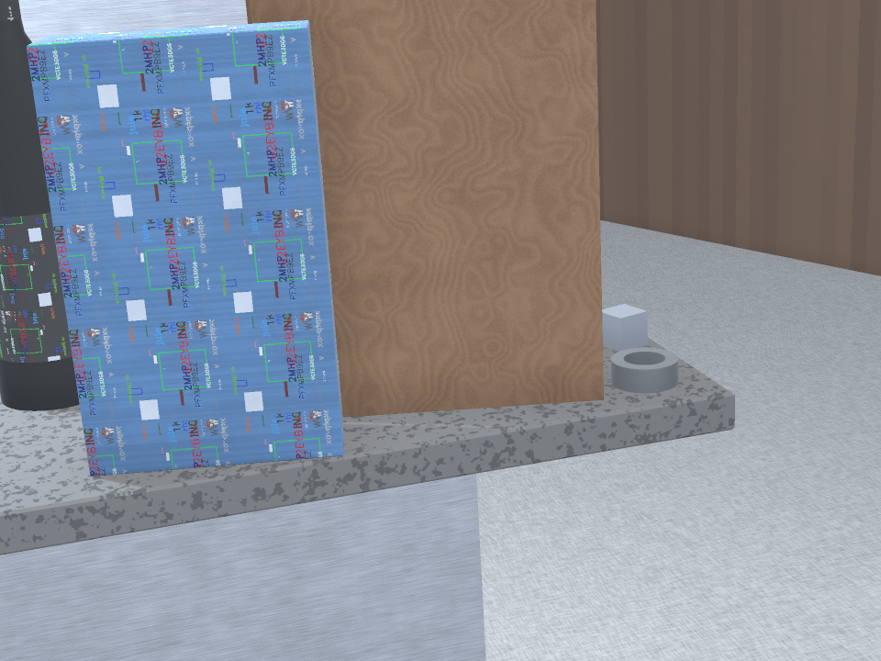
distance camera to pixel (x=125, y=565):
1657 millimeters
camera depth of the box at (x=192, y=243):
859 millimeters
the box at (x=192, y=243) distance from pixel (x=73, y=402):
247 millimeters
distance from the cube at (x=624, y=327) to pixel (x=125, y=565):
846 millimeters
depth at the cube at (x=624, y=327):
1084 millimeters
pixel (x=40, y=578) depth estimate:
1631 millimeters
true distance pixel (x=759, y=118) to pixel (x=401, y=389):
4152 millimeters
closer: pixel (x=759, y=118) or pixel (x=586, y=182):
pixel (x=586, y=182)
